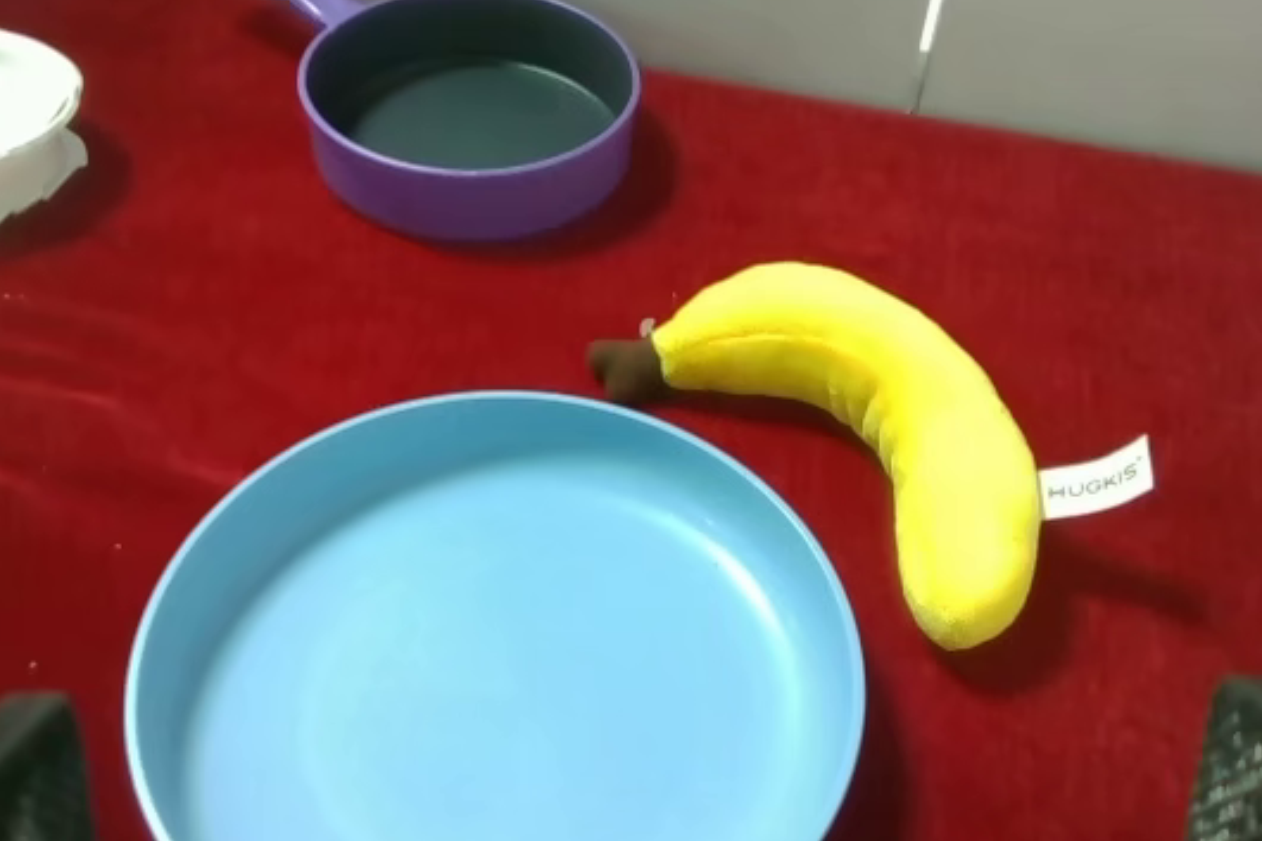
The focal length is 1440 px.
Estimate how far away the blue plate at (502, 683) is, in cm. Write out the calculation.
Real size ≈ 20.6 cm
Edges: (127, 690), (866, 690)
Apparent size = 866 − 127 = 739 px
Distance = focal length × real size ÷ apparent size = 1440 × 20.6 ÷ 739 = 40.1 cm
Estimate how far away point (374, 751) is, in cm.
42.5
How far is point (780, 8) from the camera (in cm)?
66.4
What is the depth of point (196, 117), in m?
0.64
